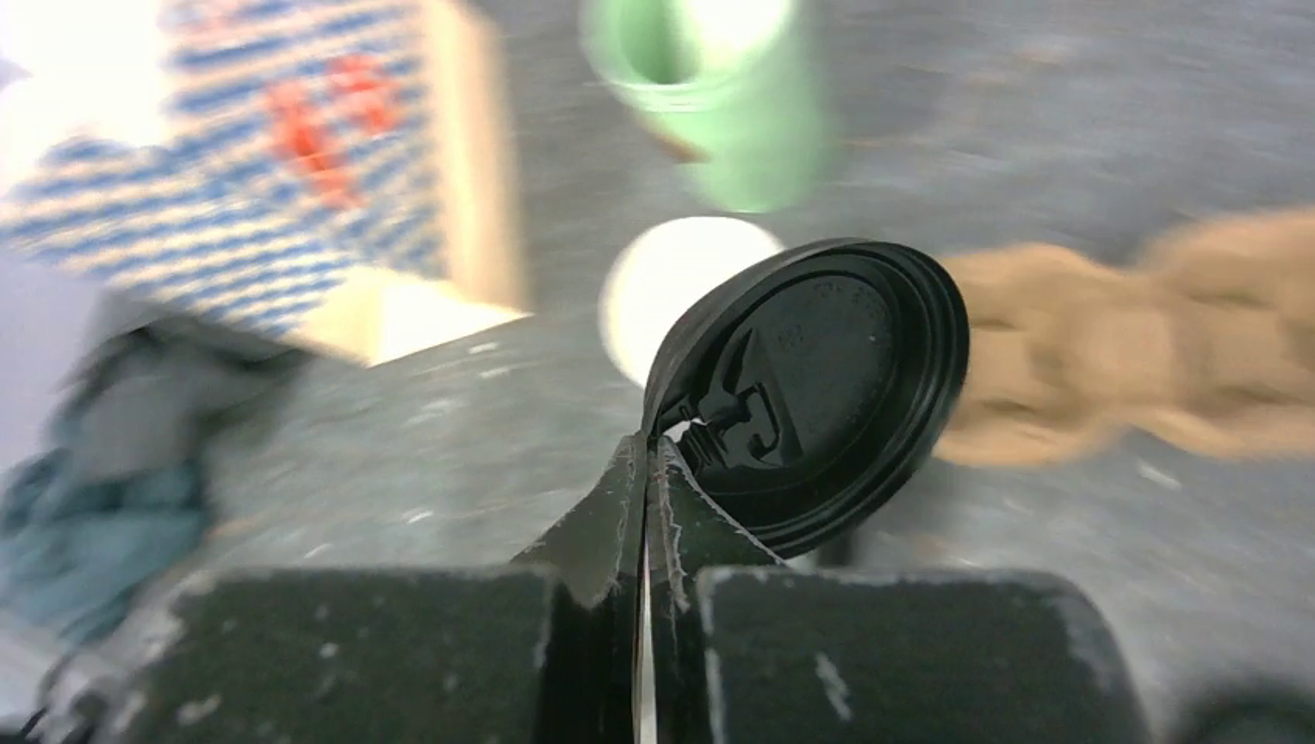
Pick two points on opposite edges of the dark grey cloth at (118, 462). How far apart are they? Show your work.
Physical size ≈ 16.0 cm
Edge pixels: (52, 427), (206, 510)
Size in pixels = √((206 - 52)² + (510 - 427)²) = 175 px
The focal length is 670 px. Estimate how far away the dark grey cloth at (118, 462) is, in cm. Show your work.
Distance from the camera = focal length · physical size / size in pixels = 670 · 16.0 / 175 = 61.3 cm
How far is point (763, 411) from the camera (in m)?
0.185
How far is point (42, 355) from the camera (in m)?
0.742
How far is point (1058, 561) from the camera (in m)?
0.369
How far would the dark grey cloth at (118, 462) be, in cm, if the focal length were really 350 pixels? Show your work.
Distance from the camera = focal length · physical size / size in pixels = 350 · 16.0 / 175 = 32.0 cm
